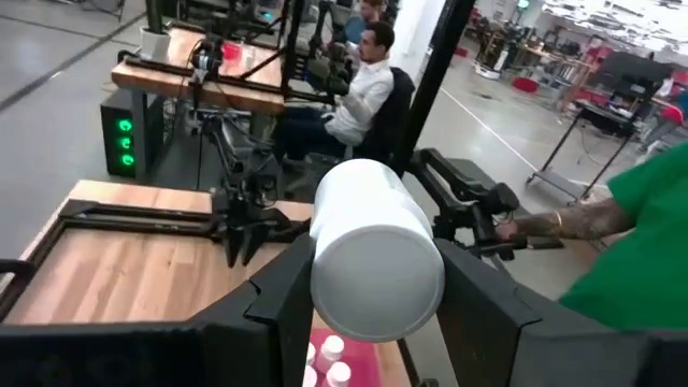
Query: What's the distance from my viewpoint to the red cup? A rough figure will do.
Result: 209cm
